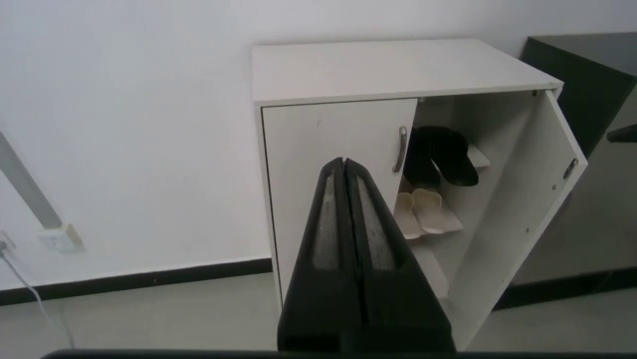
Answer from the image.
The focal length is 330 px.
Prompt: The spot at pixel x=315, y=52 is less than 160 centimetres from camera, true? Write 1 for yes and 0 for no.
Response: 1

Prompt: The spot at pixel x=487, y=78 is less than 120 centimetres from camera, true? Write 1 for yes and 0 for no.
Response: 1

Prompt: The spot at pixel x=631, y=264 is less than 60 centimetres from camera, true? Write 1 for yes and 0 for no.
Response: 0

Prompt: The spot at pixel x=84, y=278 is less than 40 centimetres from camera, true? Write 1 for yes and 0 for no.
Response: 0

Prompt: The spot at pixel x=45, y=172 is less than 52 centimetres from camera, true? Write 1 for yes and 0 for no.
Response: 0

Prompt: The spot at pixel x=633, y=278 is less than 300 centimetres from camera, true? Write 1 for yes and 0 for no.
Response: 1

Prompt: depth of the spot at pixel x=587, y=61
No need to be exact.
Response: About 65 centimetres.

